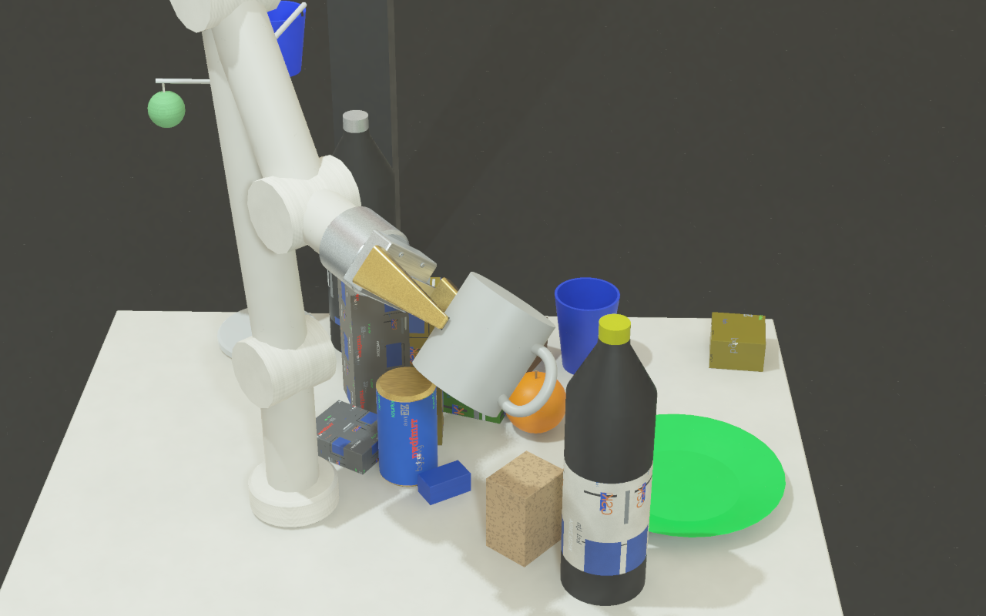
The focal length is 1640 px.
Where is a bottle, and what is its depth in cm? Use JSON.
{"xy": [608, 470], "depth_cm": 157.0}
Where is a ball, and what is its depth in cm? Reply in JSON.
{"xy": [166, 109], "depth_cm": 188.3}
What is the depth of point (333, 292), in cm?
202.4
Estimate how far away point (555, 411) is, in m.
1.88
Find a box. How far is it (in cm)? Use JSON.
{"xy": [737, 342], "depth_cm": 200.8}
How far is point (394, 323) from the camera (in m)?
1.89
